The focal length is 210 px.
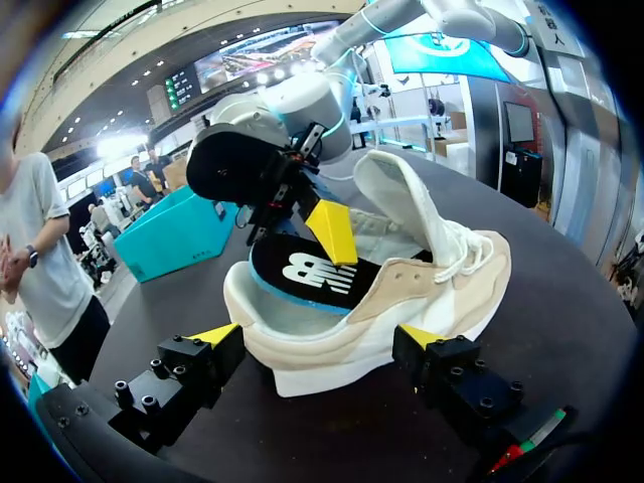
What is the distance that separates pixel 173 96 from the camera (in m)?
4.143

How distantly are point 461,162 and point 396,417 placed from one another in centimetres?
210.5

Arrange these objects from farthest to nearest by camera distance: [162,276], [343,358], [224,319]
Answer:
1. [162,276]
2. [224,319]
3. [343,358]

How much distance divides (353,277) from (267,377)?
5.68 inches

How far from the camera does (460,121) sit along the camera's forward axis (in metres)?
1.926

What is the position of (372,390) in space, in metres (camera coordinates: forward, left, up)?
(0.151, -0.046, -0.126)

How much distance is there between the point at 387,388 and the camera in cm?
14.8

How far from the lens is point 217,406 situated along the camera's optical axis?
0.518ft

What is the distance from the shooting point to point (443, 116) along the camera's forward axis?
80.83 inches

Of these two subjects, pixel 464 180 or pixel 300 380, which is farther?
pixel 464 180

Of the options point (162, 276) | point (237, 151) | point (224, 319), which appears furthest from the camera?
point (162, 276)

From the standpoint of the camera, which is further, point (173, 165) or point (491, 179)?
point (173, 165)

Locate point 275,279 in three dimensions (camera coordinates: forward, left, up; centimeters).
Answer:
(11.0, 2.3, -1.7)

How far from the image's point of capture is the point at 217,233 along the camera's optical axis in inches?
17.13

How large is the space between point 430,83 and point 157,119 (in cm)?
739.7

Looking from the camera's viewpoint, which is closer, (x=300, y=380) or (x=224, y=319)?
(x=300, y=380)

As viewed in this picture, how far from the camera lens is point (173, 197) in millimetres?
662

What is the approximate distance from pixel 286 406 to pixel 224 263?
307 mm

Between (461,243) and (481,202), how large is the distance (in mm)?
312

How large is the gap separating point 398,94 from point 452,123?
2.143 meters

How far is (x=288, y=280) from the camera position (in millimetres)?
114

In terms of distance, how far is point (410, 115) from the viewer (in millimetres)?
3382

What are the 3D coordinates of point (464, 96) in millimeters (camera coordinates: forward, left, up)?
(1152, -1238, 1290)
